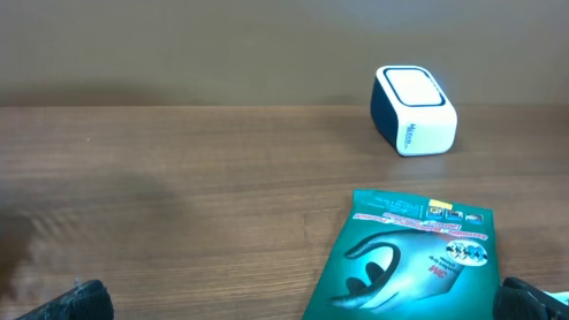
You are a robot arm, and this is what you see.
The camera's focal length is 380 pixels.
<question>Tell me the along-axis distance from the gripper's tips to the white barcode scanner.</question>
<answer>around 39.2 cm</answer>
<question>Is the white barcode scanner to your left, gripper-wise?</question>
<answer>no</answer>
